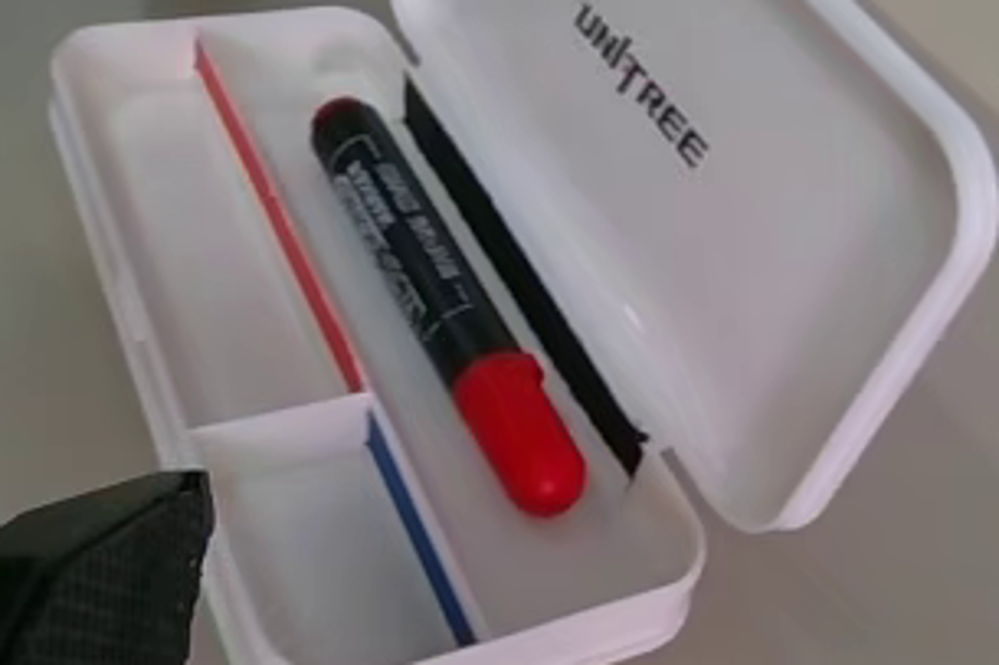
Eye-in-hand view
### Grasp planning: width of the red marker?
1.7 cm

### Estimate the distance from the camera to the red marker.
25.6 cm

